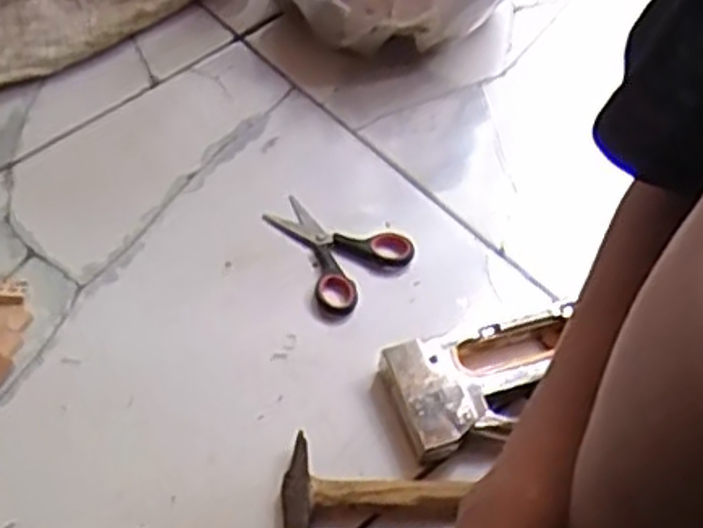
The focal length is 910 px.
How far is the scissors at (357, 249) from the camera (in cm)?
67.5
